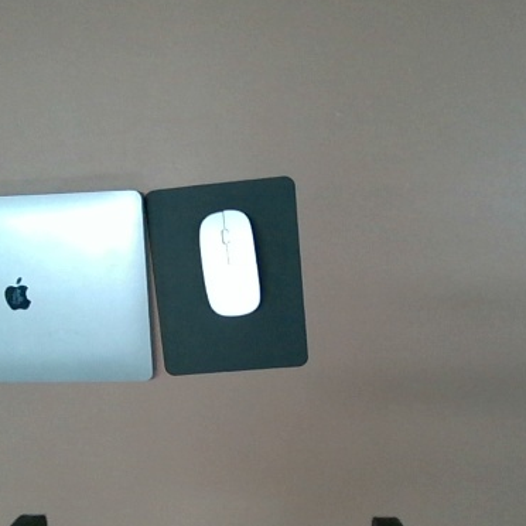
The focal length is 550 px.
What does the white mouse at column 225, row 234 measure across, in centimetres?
The breadth of the white mouse at column 225, row 234 is about 6.0 cm.
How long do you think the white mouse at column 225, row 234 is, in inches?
The longest visible dimension of the white mouse at column 225, row 234 is 4.4 in.
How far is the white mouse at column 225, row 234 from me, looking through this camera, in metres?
The estimated depth of the white mouse at column 225, row 234 from the camera is 0.584 m.
